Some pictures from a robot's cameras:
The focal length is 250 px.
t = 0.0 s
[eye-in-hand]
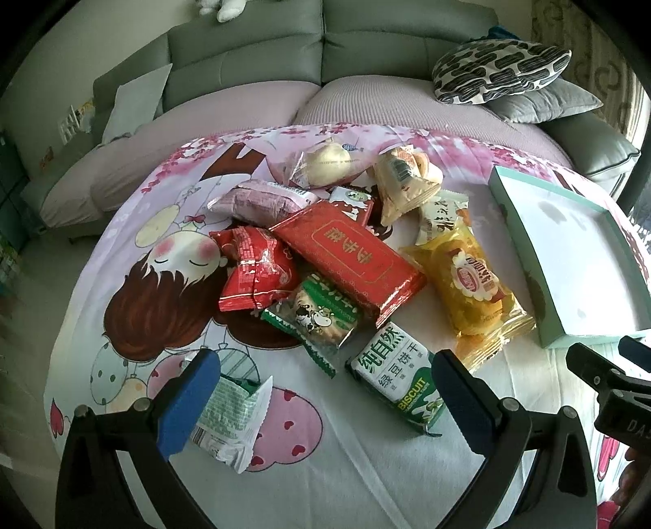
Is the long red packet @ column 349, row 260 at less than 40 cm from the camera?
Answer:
Yes
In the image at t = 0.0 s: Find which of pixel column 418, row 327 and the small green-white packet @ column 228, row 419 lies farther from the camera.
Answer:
pixel column 418, row 327
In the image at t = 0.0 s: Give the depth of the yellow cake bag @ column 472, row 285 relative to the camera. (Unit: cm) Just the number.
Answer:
15.2
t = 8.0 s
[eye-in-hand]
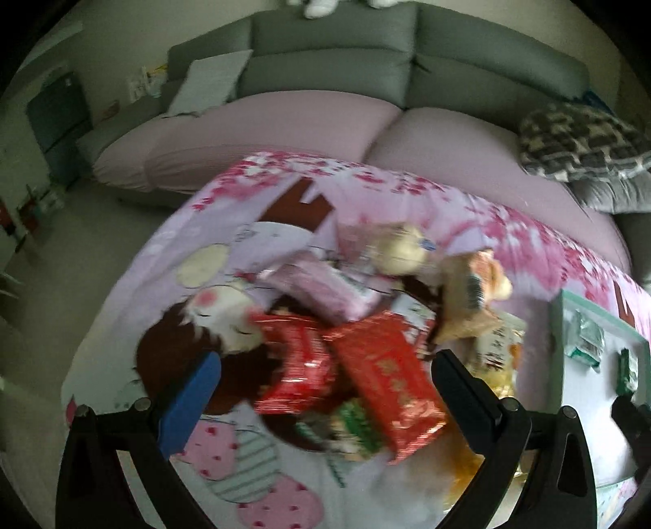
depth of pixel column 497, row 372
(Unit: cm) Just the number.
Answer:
17.1
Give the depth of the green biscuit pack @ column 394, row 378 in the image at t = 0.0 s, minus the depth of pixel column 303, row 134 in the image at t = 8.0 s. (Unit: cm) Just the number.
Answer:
-37.7
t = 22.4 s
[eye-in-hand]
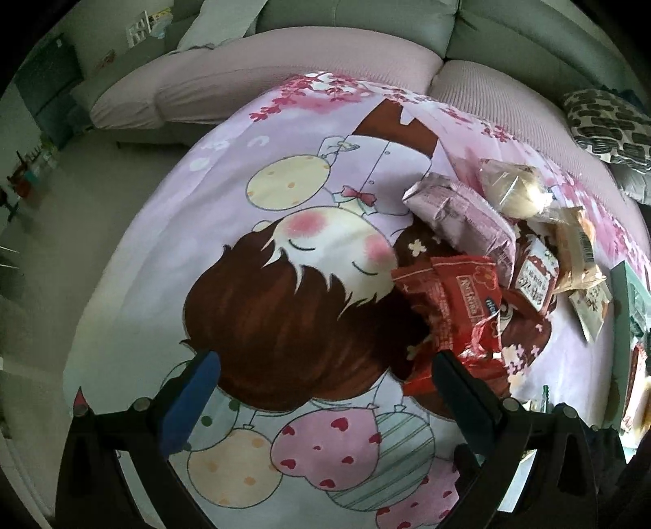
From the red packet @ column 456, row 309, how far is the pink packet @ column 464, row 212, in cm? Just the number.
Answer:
7.2
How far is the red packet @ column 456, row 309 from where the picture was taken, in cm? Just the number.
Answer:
12.0
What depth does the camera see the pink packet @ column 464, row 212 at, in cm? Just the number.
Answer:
14.6
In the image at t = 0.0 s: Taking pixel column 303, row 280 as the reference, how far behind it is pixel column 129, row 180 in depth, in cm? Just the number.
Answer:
33.7
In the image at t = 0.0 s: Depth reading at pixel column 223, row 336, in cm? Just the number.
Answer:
18.2
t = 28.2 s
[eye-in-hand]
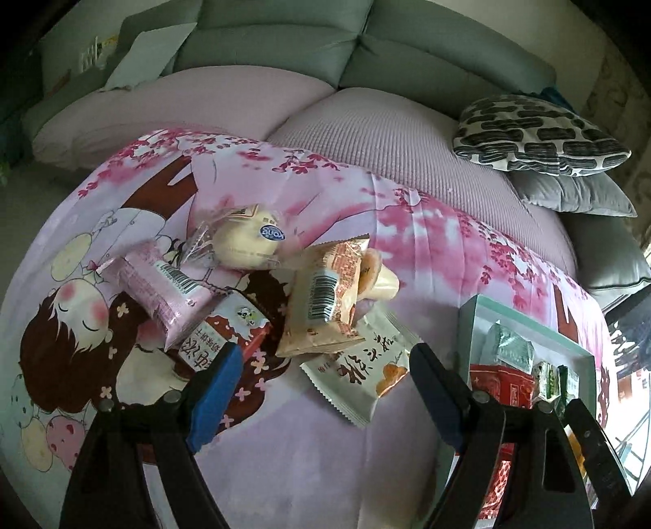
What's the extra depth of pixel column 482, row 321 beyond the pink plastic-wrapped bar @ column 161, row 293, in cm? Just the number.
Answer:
7.2
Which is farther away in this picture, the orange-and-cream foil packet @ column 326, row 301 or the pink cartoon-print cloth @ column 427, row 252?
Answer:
pink cartoon-print cloth
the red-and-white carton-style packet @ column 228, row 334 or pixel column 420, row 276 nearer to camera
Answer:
red-and-white carton-style packet @ column 228, row 334
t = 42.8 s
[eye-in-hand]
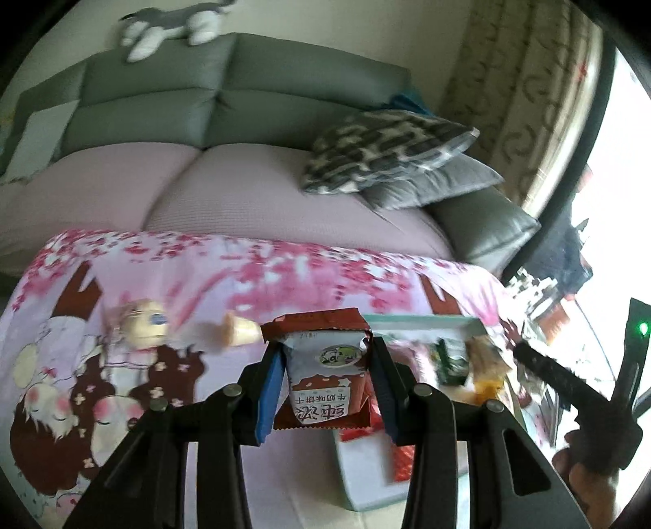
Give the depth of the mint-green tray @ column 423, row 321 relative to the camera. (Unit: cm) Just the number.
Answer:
35.5
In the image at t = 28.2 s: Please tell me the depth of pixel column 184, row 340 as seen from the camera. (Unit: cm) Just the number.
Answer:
15.4
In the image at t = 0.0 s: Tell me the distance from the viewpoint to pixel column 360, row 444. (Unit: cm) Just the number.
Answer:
13.3
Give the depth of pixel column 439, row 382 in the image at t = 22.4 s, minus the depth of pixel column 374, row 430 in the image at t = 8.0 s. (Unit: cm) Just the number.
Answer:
-6.2
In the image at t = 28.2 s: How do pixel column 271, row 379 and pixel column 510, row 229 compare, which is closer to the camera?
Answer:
pixel column 271, row 379
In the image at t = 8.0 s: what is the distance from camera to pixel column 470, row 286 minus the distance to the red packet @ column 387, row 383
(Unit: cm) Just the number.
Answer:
2.8
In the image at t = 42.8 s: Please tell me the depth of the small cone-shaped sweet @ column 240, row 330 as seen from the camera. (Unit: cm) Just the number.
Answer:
26.0
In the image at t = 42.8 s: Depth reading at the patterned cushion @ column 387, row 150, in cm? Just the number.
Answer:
49.1
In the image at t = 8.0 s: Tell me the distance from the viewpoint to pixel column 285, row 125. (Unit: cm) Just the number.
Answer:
55.4
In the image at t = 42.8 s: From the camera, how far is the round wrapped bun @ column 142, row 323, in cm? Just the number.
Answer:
20.9
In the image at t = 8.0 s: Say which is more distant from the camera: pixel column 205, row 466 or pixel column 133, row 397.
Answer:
pixel column 133, row 397
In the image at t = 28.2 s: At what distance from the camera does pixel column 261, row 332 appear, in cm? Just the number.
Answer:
16.6
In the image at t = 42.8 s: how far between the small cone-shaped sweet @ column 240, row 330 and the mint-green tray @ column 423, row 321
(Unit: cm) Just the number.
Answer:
26.0
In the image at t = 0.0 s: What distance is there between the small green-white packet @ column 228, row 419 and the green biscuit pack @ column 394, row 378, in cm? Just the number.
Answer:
10.4
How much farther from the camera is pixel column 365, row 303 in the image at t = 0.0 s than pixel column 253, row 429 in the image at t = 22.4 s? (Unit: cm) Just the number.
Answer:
3.7
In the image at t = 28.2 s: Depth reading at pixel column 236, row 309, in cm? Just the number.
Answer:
16.9
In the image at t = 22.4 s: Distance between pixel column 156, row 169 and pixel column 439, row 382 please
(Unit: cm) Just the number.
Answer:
114.1
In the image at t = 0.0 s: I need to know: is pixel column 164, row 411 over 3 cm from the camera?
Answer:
Yes
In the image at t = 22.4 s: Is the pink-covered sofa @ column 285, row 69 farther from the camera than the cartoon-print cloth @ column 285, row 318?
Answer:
Yes
